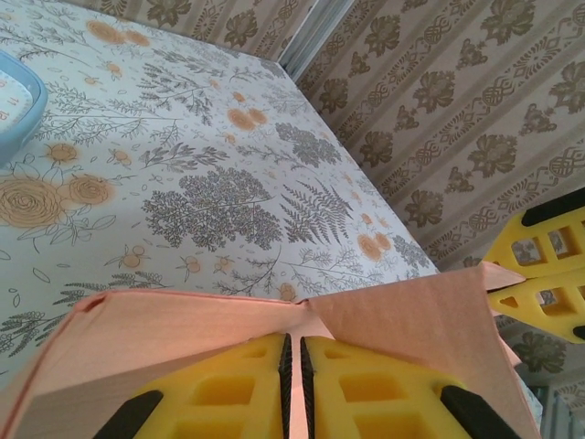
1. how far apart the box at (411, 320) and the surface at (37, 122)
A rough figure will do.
It's about 11 in.
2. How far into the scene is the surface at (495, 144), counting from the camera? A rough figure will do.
The depth is 21 in.
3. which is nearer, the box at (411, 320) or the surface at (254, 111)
The box at (411, 320) is the nearer one.
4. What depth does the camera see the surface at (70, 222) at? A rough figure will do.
It's 10 in away.
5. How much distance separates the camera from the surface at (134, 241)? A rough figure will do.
Estimated at 11 in.
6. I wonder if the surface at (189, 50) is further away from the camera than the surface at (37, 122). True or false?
true
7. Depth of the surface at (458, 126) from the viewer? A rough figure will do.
Depth: 22 in.
